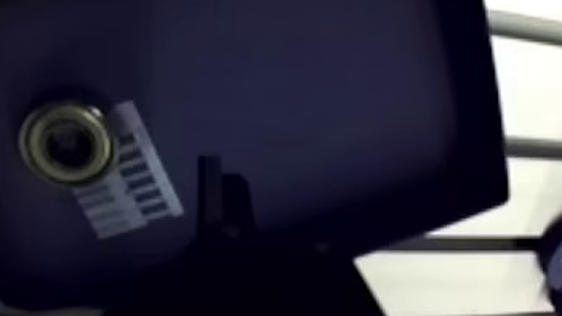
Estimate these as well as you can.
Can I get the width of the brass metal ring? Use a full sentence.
The brass metal ring is roughly 3cm across.
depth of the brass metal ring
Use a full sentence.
The brass metal ring has a depth from the camera of 21cm.
